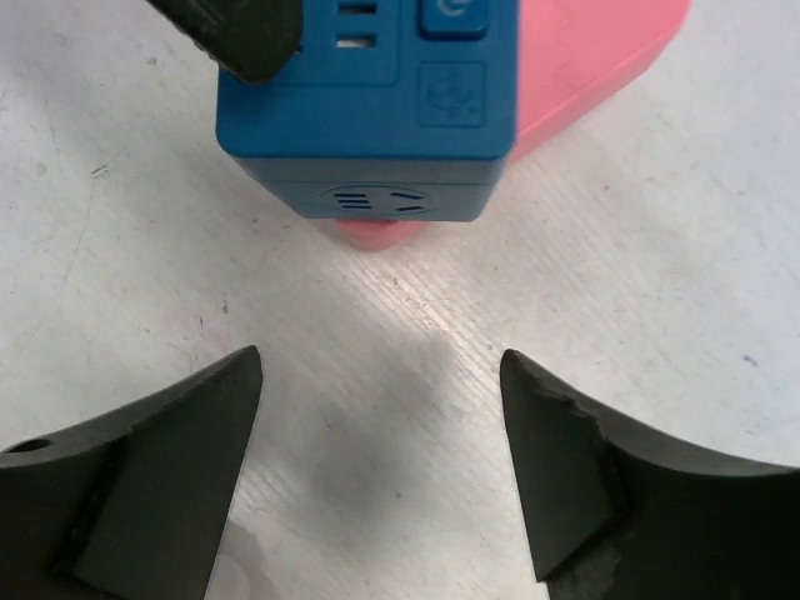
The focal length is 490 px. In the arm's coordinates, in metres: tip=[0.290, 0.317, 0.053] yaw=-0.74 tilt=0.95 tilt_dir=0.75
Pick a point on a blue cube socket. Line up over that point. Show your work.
Blue cube socket: pixel (388, 121)
Spot straight below the gripper: (371, 356)
Offset right in the picture ≈ -0.004 m
Offset up in the picture ≈ 0.048 m
Picture right, in the arm's axes = (cos(yaw), sin(yaw)) = (cos(-0.74), sin(-0.74)) = (0.738, -0.674)
Picture up, in the arm's axes = (-sin(yaw), cos(yaw)) = (0.674, 0.738)
Move = offset right · picture right + offset up · picture up = -0.004 · (0.738, -0.674) + 0.048 · (0.674, 0.738) = (0.029, 0.038) m
Target = tip + move = (0.290, 0.317) + (0.029, 0.038) = (0.319, 0.355) m
Length of the move = √(0.029² + 0.038²) = 0.048 m
Already lined up (within 0.02 m)? 0.048 ≥ 0.02, so no
